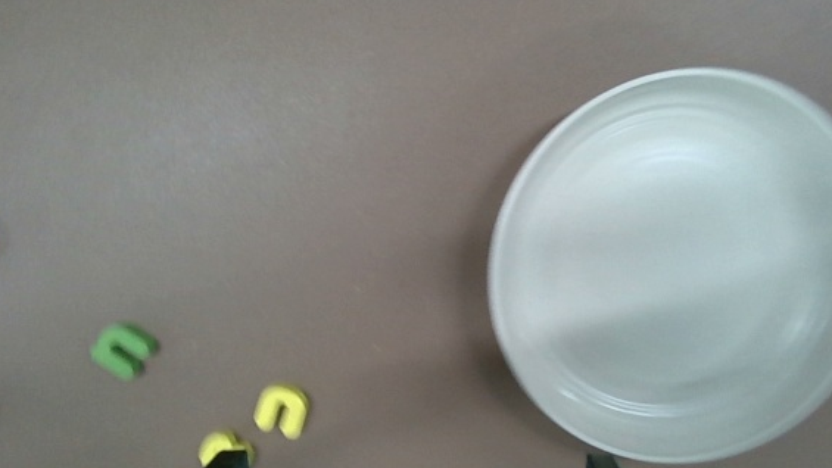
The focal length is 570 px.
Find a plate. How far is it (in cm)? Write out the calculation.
Position in the image: (689, 267)
Edges: (602, 94), (774, 438)
Span in the image = sqrt((774 - 602)**2 + (438 - 94)**2) = 385 px
Real span ~ 19.9 cm
Distance from the camera = focal length * real span / span in the image = 570 * 19.9 / 385 = 29.5 cm
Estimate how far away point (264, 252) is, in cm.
29.6
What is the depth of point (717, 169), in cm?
29.4
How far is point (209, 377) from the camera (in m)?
0.304
